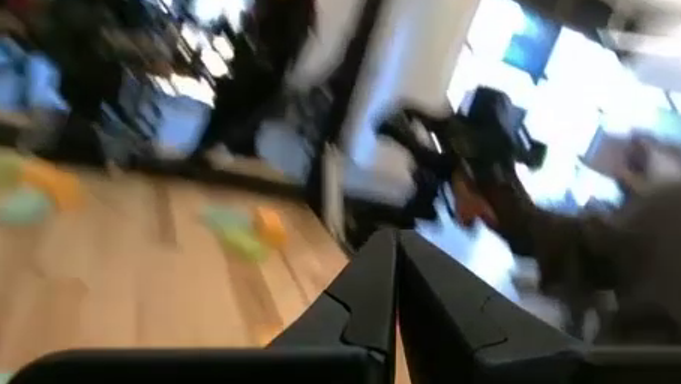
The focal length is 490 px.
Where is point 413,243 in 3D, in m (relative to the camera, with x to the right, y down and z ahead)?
(0.014, 0.010, 0.097)

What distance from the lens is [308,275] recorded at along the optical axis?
598 mm

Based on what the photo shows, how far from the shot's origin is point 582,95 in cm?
377.5

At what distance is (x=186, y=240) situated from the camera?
0.576 m

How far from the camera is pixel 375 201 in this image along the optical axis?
35.78 inches

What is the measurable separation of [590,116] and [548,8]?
36.07 inches

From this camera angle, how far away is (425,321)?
0.078 metres

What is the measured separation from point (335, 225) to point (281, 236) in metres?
0.144

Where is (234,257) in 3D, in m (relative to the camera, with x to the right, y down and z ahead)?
(-0.124, 0.076, 0.575)

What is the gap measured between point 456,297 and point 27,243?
499 mm

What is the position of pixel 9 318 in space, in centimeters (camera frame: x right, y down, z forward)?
(-24.5, 9.4, 36.6)

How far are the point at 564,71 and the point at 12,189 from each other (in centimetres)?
400.3

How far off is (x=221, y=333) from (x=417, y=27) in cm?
362.3

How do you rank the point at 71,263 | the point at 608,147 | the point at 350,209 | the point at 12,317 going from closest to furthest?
the point at 12,317 < the point at 71,263 < the point at 350,209 < the point at 608,147

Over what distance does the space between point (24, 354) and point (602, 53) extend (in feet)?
13.828

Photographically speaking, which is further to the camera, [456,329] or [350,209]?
[350,209]

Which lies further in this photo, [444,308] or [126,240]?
[126,240]

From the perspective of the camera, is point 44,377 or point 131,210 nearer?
point 44,377

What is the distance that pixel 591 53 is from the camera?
12.201 ft

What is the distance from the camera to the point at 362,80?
77.8cm

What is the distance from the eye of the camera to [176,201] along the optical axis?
26.34 inches

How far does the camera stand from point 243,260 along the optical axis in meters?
0.579

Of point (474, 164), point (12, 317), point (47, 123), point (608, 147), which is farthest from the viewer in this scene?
point (608, 147)
